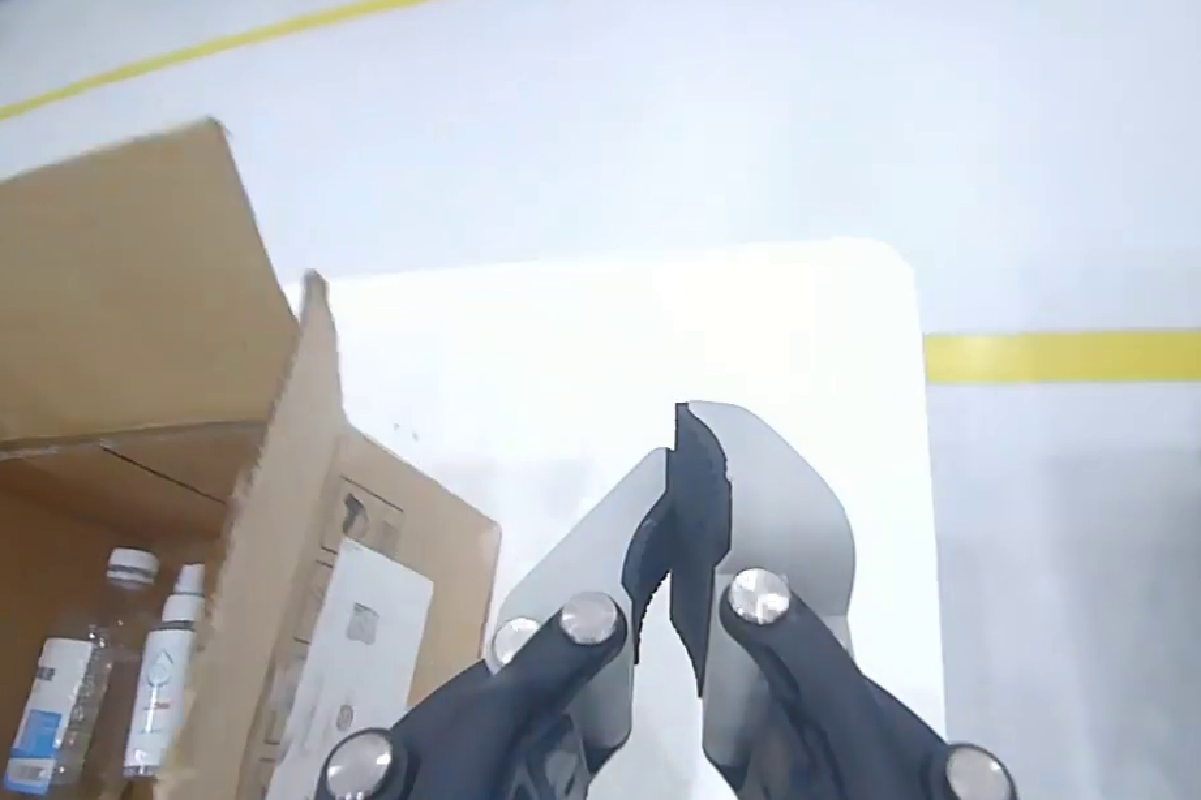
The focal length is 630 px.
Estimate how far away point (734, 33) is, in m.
1.57
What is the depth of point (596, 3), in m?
1.75
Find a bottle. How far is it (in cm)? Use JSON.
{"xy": [64, 785], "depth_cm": 35.1}
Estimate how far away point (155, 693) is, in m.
0.37
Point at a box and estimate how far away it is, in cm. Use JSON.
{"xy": [106, 369], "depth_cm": 28.6}
